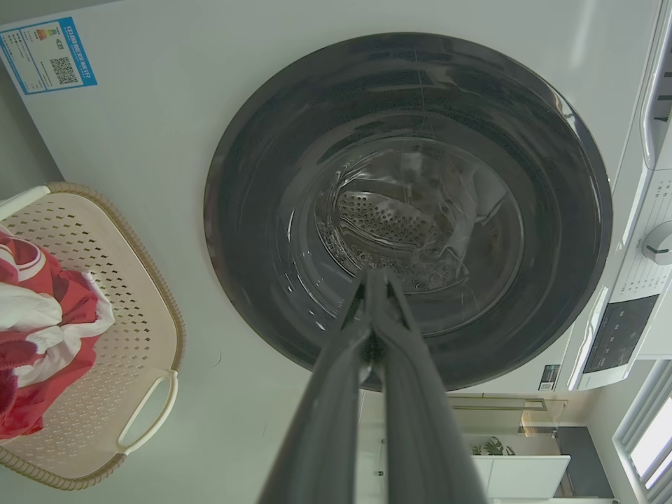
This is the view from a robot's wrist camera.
The point at column 582, row 365 lies at roughly 520 mm from the camera.
Relative to the camera, the point at column 449, row 316 sits at a depth of 492 mm.
Measured from the camera, the farther of the point at column 62, row 227 and the point at column 594, row 118 is the point at column 62, row 227.
Weighing the point at column 624, row 117 against the point at column 184, row 19 for camera distance, the nearer is the point at column 624, row 117.
From the lens, the point at column 64, row 217 is about 405 mm away.
The straight-line distance between the point at column 62, row 227 and the point at column 64, row 217 is 19 mm.
The distance from the point at column 624, row 117 to the point at column 594, row 118 is 30 mm.
